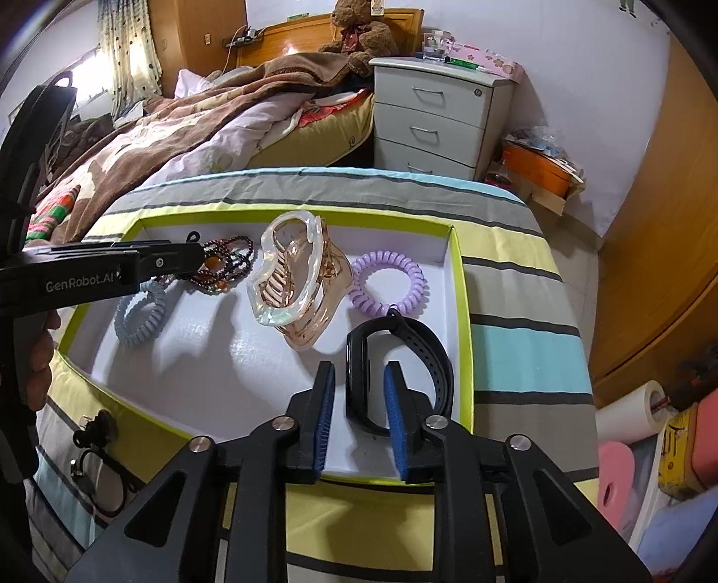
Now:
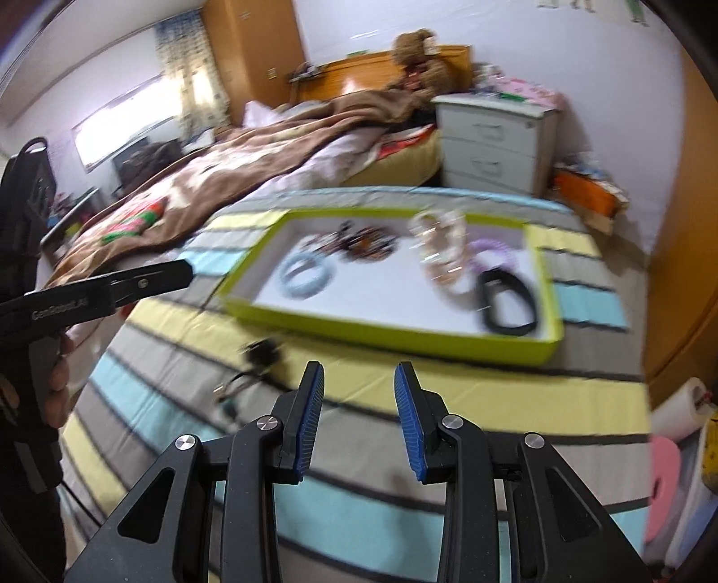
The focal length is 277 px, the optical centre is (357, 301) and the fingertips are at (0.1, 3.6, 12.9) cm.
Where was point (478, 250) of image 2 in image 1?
[369, 270]
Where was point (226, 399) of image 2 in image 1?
[84, 477]
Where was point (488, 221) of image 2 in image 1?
[395, 224]
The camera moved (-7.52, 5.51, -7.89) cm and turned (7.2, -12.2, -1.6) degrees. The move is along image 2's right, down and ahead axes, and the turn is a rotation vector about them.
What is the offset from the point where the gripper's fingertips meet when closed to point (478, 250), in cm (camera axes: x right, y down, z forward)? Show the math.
Match in image 1: (369, 270)
Lens distortion: too large to triangulate
Depth ≈ 25.8 cm
Right of the camera ≈ 12.3 cm
Down from the camera ≈ -5.2 cm
Offset = (right, down, depth) - fingertips = (12.3, -5.2, 25.8) - (0.1, 3.6, 12.9) = (12.2, -8.8, 12.9) cm
Is that point where the fingertips would close? no
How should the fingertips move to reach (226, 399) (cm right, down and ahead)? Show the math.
Match in image 1: (84, 477)
Lens distortion: too large to triangulate
Depth ≈ 19.0 cm
Right of the camera ≈ -10.2 cm
Down from the camera ≈ 7.7 cm
Offset = (right, down, depth) - fingertips = (-10.2, 7.7, 19.0) - (0.1, 3.6, 12.9) = (-10.3, 4.1, 6.1) cm
Is that point where the fingertips would close? no
